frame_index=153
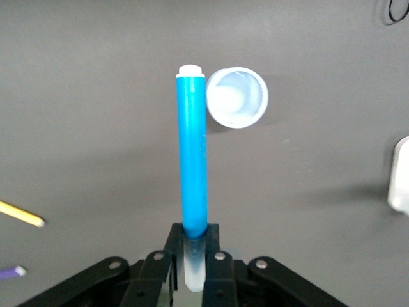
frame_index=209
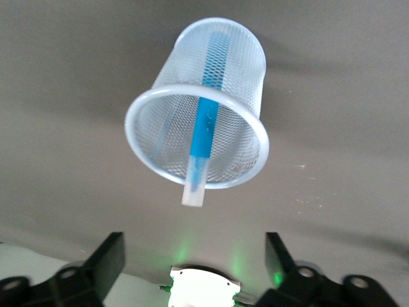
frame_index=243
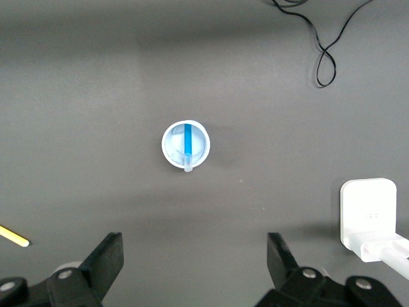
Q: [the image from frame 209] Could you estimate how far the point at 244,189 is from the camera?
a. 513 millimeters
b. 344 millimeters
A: b
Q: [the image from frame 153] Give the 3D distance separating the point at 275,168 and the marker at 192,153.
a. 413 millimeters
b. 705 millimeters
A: a
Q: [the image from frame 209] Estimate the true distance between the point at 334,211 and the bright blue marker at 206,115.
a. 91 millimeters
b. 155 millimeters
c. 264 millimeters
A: c
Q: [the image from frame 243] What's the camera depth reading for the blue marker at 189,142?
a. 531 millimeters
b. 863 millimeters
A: a
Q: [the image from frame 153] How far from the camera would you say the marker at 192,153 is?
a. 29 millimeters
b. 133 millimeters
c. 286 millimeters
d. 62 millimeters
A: b
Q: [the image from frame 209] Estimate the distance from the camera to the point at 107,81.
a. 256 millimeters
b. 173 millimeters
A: a
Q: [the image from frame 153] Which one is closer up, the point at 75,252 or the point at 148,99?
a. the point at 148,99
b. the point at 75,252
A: a
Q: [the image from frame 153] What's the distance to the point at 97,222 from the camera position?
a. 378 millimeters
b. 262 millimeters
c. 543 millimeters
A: c
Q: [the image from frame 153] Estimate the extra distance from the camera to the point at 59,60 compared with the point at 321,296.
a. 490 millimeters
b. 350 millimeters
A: b
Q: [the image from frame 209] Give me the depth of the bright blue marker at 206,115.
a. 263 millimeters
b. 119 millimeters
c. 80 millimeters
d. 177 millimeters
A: d
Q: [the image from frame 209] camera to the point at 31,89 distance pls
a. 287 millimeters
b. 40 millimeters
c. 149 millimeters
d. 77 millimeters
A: a
